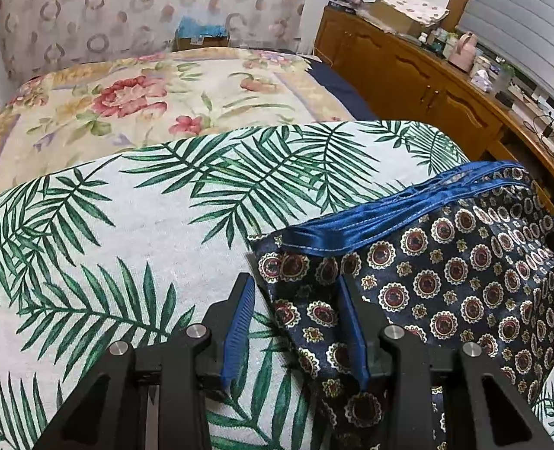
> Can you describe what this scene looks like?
A dark garment with round medallion prints and a shiny blue band lies on white fabric printed with palm leaves, with the gripper's two fingers in front of it. Behind it is a cream fabric with pinkish-red flowers. A wooden cabinet with assorted items on top stands at the upper right.
> Figure out whether point (241, 8) or the floral bedspread at (150, 99) is nearer the camera.
the floral bedspread at (150, 99)
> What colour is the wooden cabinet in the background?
The wooden cabinet is brown.
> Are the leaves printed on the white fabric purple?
No, they're green.
